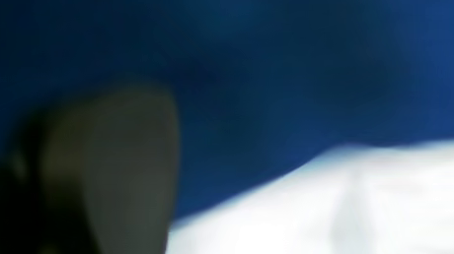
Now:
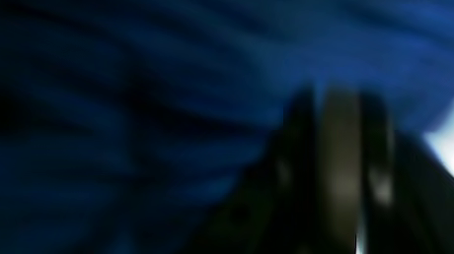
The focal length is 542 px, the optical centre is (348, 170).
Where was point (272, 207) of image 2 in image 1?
on the gripper
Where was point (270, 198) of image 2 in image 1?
on the gripper
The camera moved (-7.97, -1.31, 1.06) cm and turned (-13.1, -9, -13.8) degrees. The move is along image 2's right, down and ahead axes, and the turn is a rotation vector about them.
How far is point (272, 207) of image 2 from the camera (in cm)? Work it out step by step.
Match in image 1: it moves with the camera, so can't triangulate
Depth by eye ≈ 8.2 cm
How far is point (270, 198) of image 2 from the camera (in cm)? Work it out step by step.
Match in image 1: it moves with the camera, so can't triangulate
Depth by eye ≈ 8.3 cm
